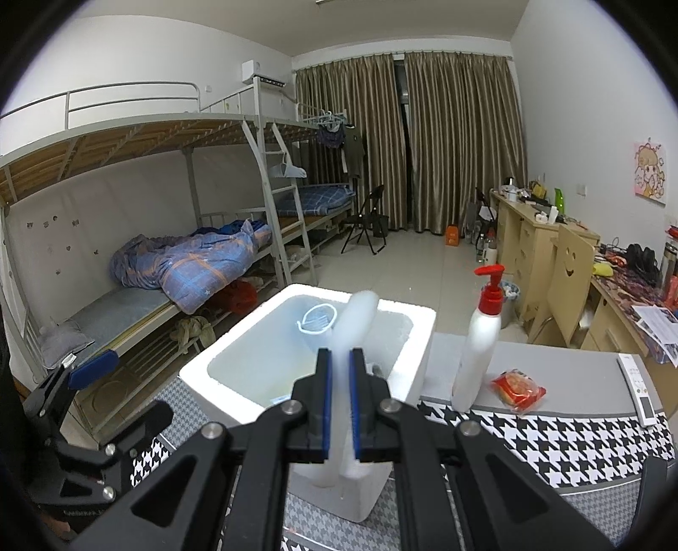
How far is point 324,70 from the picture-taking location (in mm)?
2890

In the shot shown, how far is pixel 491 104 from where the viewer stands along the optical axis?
2320 mm

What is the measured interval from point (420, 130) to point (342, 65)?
5.114ft

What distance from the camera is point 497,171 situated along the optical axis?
2.742m

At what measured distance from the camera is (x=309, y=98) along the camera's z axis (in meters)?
3.203

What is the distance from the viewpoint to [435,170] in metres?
3.053

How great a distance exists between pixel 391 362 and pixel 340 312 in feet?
0.251

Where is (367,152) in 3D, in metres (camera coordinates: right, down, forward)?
(0.401, -1.939, 3.323)

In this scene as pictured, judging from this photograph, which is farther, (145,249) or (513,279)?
(513,279)

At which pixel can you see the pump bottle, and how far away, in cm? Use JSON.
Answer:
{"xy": [479, 339], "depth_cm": 24.5}

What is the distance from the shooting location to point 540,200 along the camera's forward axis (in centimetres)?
193.8

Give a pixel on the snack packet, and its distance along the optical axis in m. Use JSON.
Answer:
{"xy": [518, 389], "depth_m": 0.280}

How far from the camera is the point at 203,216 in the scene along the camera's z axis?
2251mm

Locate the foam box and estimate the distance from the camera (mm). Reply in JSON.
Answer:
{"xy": [237, 373], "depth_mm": 224}

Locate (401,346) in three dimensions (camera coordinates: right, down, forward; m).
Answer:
(0.062, 0.057, 0.250)

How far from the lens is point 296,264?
2.048 metres

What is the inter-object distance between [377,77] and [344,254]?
2620 millimetres

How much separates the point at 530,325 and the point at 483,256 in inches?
47.94

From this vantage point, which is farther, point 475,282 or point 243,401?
point 475,282
